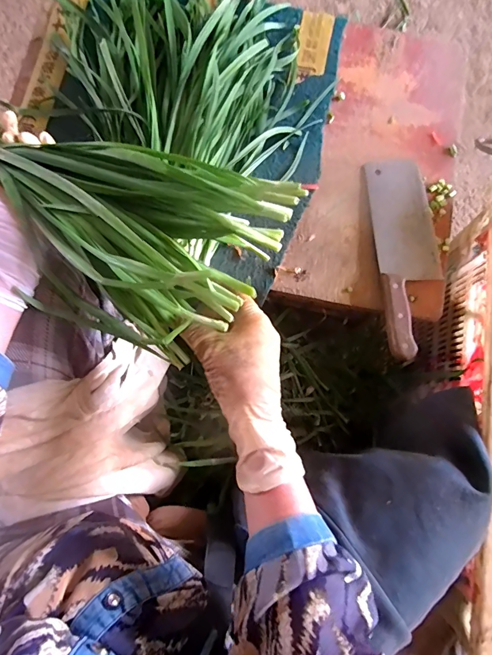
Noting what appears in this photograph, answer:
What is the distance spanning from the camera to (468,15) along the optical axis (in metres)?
1.128

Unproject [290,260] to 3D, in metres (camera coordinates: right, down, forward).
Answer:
(0.063, -0.096, 0.563)

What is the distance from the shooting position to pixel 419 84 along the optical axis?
25.71 inches

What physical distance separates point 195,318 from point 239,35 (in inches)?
21.26

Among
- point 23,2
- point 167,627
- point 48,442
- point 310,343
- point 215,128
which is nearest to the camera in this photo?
point 167,627

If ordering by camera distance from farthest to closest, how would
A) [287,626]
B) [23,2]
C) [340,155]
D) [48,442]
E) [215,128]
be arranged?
[23,2] > [340,155] > [215,128] > [48,442] > [287,626]

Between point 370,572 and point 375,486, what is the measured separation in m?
0.085

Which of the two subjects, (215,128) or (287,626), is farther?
(215,128)

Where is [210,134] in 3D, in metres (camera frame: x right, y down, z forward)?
(-0.047, -0.257, 0.522)

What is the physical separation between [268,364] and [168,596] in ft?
0.683

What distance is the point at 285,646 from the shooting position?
0.835 feet

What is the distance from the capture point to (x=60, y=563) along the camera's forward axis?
0.320m

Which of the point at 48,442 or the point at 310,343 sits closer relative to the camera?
the point at 48,442

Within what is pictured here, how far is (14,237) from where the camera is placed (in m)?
0.336

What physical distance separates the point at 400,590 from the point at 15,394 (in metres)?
0.411

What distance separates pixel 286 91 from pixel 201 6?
0.211m

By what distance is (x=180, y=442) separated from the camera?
669mm

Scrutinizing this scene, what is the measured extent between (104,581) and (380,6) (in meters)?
1.429

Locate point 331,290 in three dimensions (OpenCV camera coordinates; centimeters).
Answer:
(12.2, -5.3, 55.9)

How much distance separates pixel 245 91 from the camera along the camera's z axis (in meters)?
0.594

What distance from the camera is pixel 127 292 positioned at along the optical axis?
0.356 meters

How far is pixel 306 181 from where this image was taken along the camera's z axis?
59.1 centimetres
